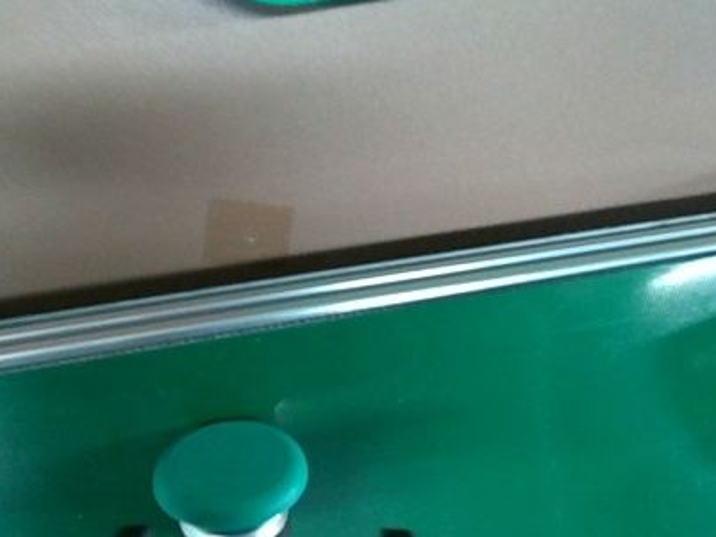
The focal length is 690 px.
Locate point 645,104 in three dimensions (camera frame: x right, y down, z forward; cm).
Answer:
(10.2, -5.8, 25.6)

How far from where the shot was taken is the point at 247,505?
0.525 ft

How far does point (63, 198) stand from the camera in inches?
8.82

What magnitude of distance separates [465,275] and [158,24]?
0.120 meters

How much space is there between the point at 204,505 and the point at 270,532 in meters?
0.020

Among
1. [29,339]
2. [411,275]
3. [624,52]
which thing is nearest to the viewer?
[29,339]

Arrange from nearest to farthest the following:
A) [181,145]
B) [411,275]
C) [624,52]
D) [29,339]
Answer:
[29,339] → [411,275] → [181,145] → [624,52]

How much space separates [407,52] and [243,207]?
75mm

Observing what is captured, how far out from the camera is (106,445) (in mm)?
179

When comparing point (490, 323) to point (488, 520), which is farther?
point (488, 520)

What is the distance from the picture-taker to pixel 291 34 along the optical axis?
8.76 inches

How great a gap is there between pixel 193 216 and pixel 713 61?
19.1 centimetres

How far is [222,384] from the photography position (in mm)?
181

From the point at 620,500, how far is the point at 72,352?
0.175 meters

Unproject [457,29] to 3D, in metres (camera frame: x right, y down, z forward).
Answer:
(0.032, -0.078, 0.233)

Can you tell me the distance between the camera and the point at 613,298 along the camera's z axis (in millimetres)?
198

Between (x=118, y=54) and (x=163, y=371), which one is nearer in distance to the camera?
(x=163, y=371)

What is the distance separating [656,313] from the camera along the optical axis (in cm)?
20.2

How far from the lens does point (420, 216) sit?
252mm

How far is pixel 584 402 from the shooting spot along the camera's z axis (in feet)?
0.680

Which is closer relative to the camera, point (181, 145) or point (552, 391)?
point (552, 391)

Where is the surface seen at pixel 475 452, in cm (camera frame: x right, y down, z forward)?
(3.5, 5.5, 20.5)

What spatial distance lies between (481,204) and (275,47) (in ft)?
0.298
